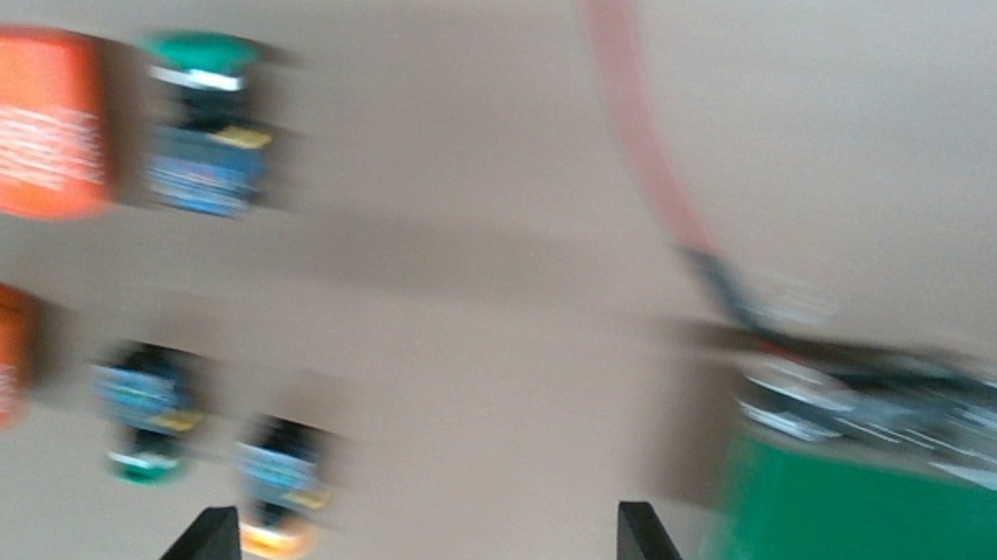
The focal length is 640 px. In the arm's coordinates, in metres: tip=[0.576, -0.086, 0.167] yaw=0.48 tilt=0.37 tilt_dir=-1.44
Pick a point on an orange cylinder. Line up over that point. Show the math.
Orange cylinder: at (25, 80)
Going straight down, the gripper lands at: (496, 255)
Gap right in the picture: about -0.202 m
Gap up in the picture: about 0.090 m
Picture right, in the arm's axes = (cos(yaw), sin(yaw)) = (cos(0.48), sin(0.48)) = (0.887, 0.462)
Picture up, in the arm's axes = (-sin(yaw), cos(yaw)) = (-0.462, 0.887)
Move = gap right * picture right + gap up * picture up = -0.202 * (0.887, 0.462) + 0.090 * (-0.462, 0.887) = (-0.221, -0.013) m
New position = tip + move = (0.576, -0.086) + (-0.221, -0.013) = (0.355, -0.099) m
Length of the move = sqrt((-0.221)^2 + (-0.013)^2) = 0.221 m
Lined up before the move (within 0.02 m)? 0.221 >= 0.02, so no
